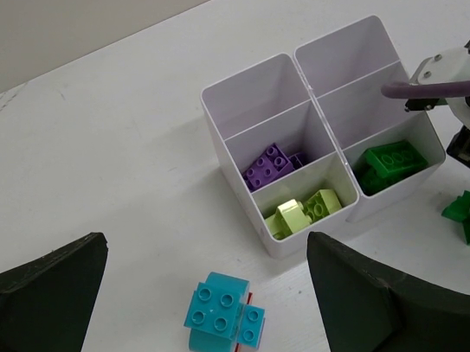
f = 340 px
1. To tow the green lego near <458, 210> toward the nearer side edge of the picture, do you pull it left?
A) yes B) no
B
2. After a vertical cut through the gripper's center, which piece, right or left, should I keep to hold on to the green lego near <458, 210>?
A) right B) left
A
